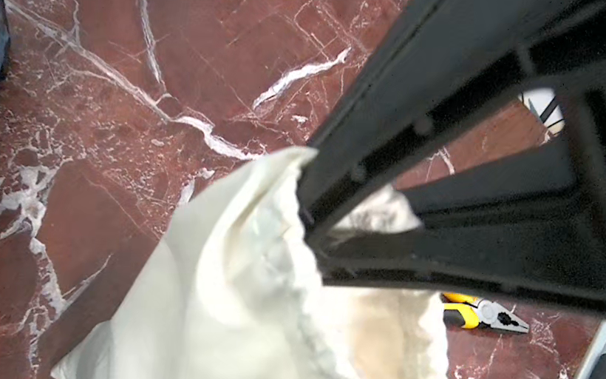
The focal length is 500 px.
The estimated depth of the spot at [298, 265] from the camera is 0.103m.
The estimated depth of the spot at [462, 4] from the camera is 0.077m.
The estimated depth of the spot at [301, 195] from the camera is 0.101m.
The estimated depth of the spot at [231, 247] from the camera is 0.120m.
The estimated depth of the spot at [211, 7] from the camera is 0.494m.
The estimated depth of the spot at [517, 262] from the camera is 0.094m.
